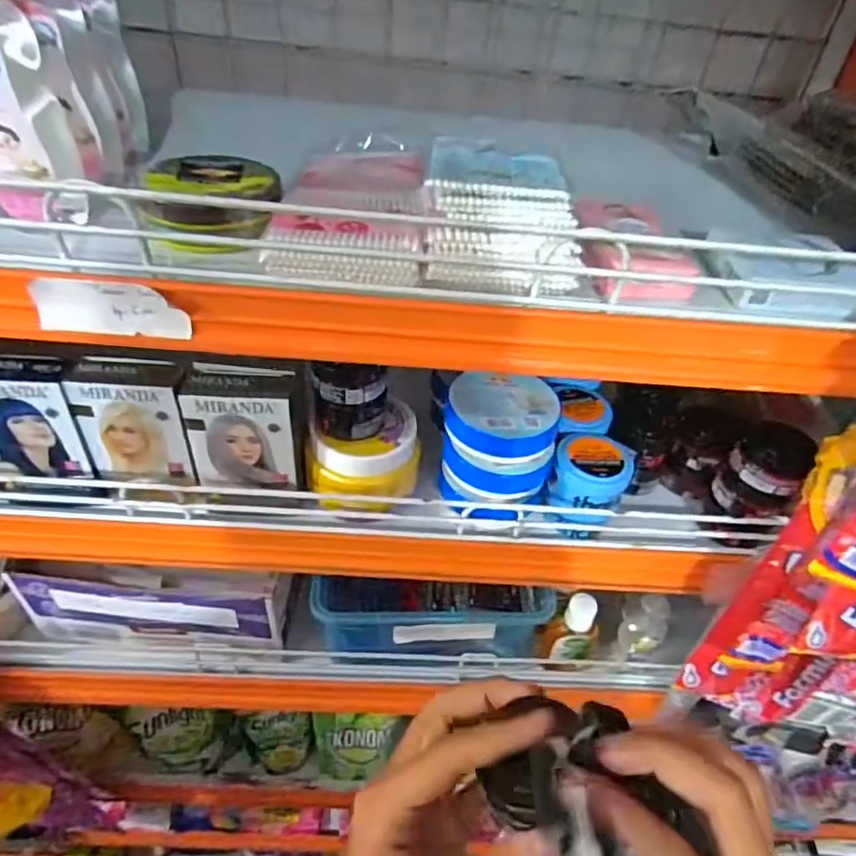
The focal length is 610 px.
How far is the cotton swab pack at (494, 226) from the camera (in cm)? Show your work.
Edge pixels: (491, 143), (491, 293)
True size ≈ 7.9 cm
Apparent size = 293 - 143 = 150 px
Depth = focal length * true size / apparent size = 610 * 7.9 / 150 = 32.1 cm
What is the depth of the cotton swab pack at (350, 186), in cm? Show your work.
Edge pixels: (264, 235), (423, 235)
True size ≈ 9.4 cm
Apparent size = 423 - 264 = 159 px
Depth = focal length * true size / apparent size = 610 * 9.4 / 159 = 36.1 cm
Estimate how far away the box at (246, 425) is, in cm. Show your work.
Edge pixels: (238, 364), (238, 486)
True size ≈ 8.2 cm
Apparent size = 486 - 364 = 122 px
Depth = focal length * true size / apparent size = 610 * 8.2 / 122 = 41.0 cm
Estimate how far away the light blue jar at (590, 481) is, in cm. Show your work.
Edge pixels: (586, 434), (586, 539)
True size ≈ 7.7 cm
Apparent size = 539 - 434 = 105 px
Depth = focal length * true size / apparent size = 610 * 7.7 / 105 = 44.7 cm
